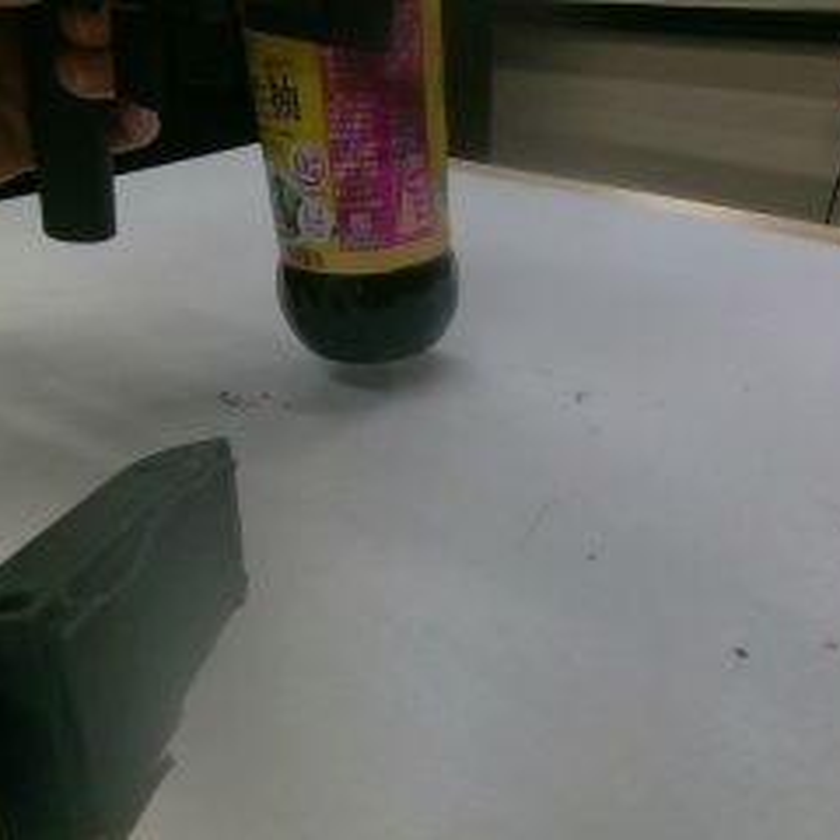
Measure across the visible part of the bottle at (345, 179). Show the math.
Actual size ≈ 5.9 cm
Edges: (269, 185), (447, 173)
Size in pixels = √((447 − 269)² + (185 − 173)²) = 178 px
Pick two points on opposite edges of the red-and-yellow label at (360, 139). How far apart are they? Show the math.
Actual size ≈ 6.0 cm
Edges: (263, 152), (447, 129)
Size in pixels = √((447 − 263)² + (152 − 129)²) = 185 px
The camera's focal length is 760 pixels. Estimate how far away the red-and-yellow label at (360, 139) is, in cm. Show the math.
Depth = focal length × actual size ÷ size in pixels = 760 × 6.0 ÷ 185 = 24.6 cm
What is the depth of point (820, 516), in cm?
22.2
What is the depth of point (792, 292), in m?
0.362
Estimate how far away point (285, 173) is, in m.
0.244
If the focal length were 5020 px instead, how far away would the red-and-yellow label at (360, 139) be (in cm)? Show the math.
Depth = focal length × actual size ÷ size in pixels = 5020 × 6.0 ÷ 185 = 162.8 cm
